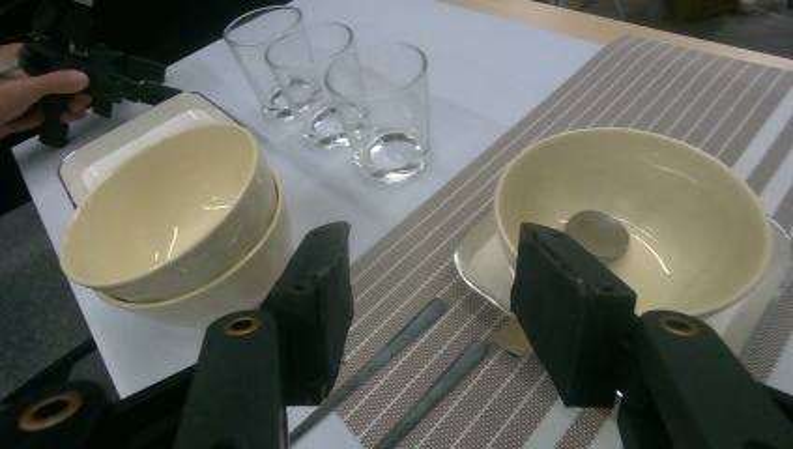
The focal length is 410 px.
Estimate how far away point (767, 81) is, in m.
0.340
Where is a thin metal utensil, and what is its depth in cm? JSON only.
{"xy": [432, 309], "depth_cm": 25.4}
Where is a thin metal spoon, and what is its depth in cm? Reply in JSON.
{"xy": [595, 229], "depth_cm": 24.8}
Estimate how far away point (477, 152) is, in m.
0.338
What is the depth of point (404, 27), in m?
0.497
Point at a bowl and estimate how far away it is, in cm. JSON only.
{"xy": [629, 173], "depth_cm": 24.1}
